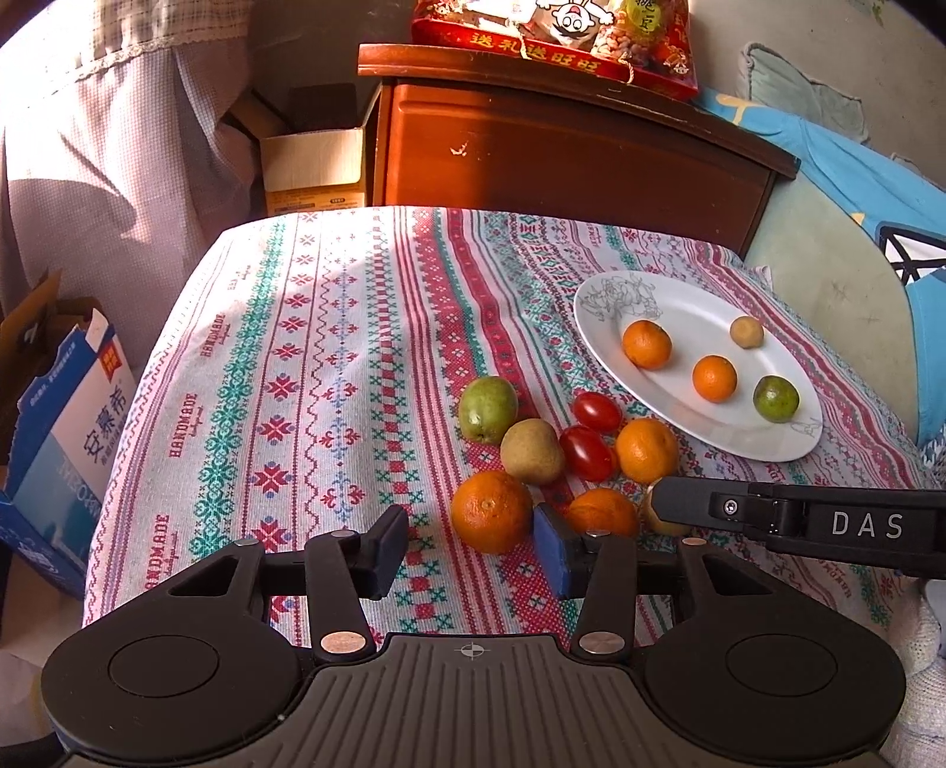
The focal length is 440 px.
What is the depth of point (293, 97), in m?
0.58
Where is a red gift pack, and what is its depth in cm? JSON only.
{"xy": [556, 42], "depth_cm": 42.0}
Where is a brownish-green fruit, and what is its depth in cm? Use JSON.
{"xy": [532, 452], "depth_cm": 18.2}
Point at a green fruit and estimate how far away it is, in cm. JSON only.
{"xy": [489, 408], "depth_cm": 19.5}
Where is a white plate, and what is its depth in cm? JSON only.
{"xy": [598, 290], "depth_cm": 30.8}
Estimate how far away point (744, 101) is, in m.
0.43
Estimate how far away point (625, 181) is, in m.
0.39
